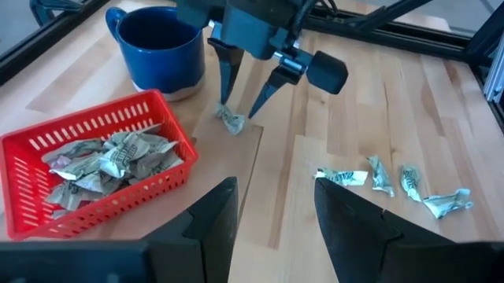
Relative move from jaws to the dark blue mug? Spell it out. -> Left six inches, then up three inches, then forward twelve inches.
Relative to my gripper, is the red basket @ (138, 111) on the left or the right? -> Left.
